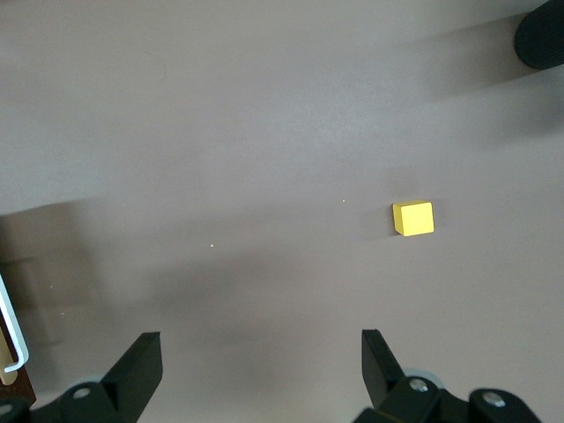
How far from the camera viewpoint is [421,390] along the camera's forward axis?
101 millimetres

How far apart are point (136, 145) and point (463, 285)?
63.2cm

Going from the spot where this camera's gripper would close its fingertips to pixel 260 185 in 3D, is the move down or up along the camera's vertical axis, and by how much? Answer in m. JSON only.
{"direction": "up", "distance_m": 0.107}

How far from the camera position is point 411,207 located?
0.549 meters

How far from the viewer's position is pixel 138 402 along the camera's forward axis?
12.7 cm

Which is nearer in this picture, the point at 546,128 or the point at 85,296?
the point at 546,128

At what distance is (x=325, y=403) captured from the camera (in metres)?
0.653

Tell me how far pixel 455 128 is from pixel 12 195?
783 millimetres

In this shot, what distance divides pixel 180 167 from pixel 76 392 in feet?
1.715

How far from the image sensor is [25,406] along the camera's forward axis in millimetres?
99

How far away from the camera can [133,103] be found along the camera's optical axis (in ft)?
1.894

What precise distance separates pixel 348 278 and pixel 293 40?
1.376 feet

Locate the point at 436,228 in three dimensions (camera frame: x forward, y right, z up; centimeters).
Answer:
(60.1, 27.0, -2.8)

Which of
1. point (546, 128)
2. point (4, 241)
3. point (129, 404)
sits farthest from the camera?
point (4, 241)

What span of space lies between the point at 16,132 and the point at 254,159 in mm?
417

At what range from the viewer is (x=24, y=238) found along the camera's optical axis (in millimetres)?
614

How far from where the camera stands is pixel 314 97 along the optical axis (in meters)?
0.572

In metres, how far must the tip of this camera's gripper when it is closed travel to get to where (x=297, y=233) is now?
0.444

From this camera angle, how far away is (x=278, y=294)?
0.623 m

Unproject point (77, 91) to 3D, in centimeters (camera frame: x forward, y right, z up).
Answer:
(57.5, -35.2, 20.7)

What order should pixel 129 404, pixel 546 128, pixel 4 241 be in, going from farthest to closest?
pixel 4 241
pixel 546 128
pixel 129 404

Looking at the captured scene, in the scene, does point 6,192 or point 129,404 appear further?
point 6,192

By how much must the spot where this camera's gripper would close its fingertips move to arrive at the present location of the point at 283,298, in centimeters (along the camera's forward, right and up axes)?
(46.0, 0.9, -9.6)

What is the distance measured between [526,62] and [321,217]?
42.0 cm

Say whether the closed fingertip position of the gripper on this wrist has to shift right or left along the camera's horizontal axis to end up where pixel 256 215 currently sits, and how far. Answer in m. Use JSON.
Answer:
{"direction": "left", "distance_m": 0.039}

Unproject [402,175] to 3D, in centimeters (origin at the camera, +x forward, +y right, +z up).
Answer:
(58.9, 20.5, 6.4)

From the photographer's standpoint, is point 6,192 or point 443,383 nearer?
point 6,192
